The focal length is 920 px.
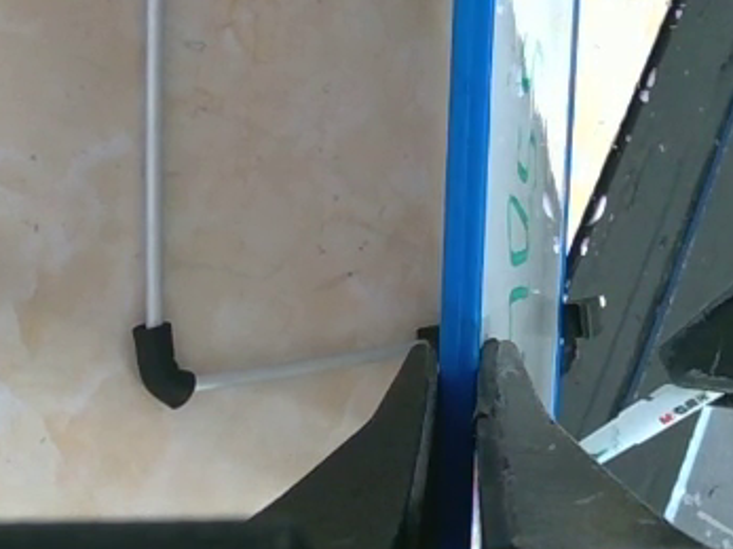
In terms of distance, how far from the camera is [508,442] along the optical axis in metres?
0.100

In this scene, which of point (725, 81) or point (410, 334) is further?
point (725, 81)

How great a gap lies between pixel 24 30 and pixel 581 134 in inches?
8.69

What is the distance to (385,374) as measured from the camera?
0.318 meters

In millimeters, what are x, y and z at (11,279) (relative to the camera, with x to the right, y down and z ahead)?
(-90, 1, 245)

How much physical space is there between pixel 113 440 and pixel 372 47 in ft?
0.484

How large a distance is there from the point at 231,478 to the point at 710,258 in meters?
0.263

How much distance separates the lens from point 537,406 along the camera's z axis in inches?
4.46

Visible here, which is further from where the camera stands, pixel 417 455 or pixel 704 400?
pixel 704 400

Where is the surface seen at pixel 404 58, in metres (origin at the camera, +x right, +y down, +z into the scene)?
(0.014, -0.075, 0.312)

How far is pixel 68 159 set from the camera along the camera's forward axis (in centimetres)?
25.0

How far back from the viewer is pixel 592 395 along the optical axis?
388 millimetres

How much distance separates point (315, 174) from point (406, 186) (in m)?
0.038

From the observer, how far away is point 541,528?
0.077 metres

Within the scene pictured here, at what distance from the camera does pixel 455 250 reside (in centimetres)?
12.7

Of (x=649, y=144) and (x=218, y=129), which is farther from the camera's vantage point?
(x=649, y=144)

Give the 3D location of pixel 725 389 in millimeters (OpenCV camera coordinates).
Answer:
(91, 29, 223)

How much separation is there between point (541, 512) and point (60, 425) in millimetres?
200

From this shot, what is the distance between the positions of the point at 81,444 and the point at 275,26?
134 millimetres

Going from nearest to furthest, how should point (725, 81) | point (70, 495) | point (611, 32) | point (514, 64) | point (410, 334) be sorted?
point (514, 64) → point (70, 495) → point (410, 334) → point (611, 32) → point (725, 81)

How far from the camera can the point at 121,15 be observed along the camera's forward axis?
25.5cm

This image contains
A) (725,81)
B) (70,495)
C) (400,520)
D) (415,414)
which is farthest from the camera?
(725,81)

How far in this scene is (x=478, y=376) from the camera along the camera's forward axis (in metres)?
0.129
